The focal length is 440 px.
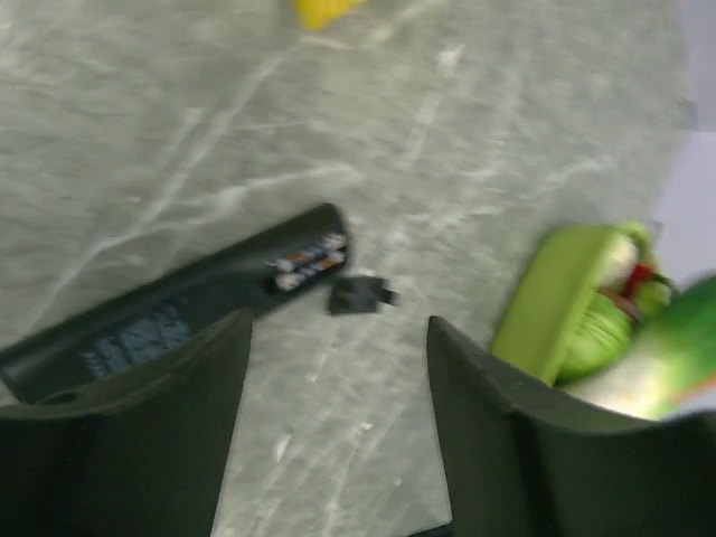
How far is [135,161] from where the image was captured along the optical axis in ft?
0.637

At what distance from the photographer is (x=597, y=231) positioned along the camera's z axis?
44.1 centimetres

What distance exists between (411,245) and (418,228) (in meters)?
0.014

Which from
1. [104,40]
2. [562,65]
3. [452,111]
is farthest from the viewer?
[562,65]

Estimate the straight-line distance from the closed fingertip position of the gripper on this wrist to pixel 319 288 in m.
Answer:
0.120

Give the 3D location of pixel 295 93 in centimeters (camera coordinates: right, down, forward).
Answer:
(-3.3, -9.6, 23.6)

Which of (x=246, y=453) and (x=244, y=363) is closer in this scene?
(x=244, y=363)

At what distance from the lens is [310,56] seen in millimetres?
235

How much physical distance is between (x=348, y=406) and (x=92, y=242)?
226 millimetres

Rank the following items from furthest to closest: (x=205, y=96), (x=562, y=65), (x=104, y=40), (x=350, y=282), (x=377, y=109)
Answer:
(x=562, y=65) > (x=350, y=282) > (x=377, y=109) > (x=205, y=96) > (x=104, y=40)

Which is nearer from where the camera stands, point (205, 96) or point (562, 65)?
point (205, 96)

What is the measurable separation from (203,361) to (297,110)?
6.90 inches

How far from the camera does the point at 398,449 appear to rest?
420 mm

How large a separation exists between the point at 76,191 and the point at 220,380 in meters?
0.122

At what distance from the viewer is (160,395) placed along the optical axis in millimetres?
82

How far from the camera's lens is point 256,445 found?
29.5 cm

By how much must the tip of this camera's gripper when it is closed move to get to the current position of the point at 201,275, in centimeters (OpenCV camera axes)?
(-7.1, -1.5, 6.8)

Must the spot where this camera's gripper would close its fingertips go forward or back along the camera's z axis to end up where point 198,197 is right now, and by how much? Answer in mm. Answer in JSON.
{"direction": "forward", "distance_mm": 69}

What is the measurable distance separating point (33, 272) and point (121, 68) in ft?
0.303

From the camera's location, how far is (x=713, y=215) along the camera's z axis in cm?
71.1

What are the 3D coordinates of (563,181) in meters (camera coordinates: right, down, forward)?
(0.229, -0.099, 0.482)

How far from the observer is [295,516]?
1.136ft

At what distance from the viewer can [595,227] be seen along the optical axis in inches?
17.65

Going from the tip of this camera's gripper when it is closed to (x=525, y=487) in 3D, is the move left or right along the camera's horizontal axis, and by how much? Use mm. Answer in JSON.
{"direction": "right", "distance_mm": 31}

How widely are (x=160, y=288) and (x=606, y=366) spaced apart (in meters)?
0.397

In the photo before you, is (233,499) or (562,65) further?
(562,65)

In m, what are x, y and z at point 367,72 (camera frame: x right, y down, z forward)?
(0.007, -0.120, 0.263)
